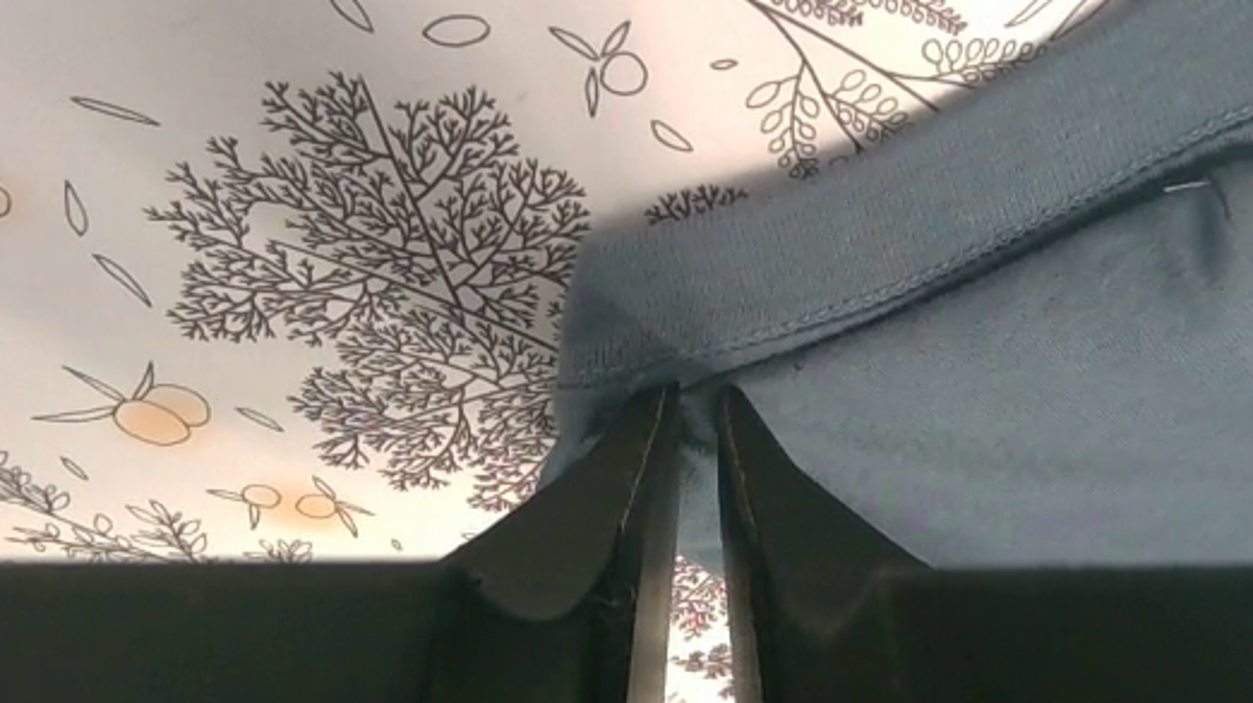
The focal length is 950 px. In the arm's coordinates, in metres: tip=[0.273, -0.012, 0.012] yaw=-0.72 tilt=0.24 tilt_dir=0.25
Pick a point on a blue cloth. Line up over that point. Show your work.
Blue cloth: at (1035, 349)
Where the gripper would land: (690, 405)
Offset right in the picture ≈ 0.049 m
Offset up in the picture ≈ 0.015 m
Picture right, in the arm's axes = (cos(yaw), sin(yaw)) = (cos(-0.72), sin(-0.72)) = (0.752, -0.659)
Picture up, in the arm's axes = (-sin(yaw), cos(yaw)) = (0.659, 0.752)
Move = offset right · picture right + offset up · picture up = 0.049 · (0.752, -0.659) + 0.015 · (0.659, 0.752) = (0.047, -0.021) m
Target = tip + move = (0.273, -0.012) + (0.047, -0.021) = (0.320, -0.033) m
Length of the move = √(0.047² + (-0.021)²) = 0.051 m
Lined up before the move (within 0.02 m)? 0.051 ≥ 0.02, so no
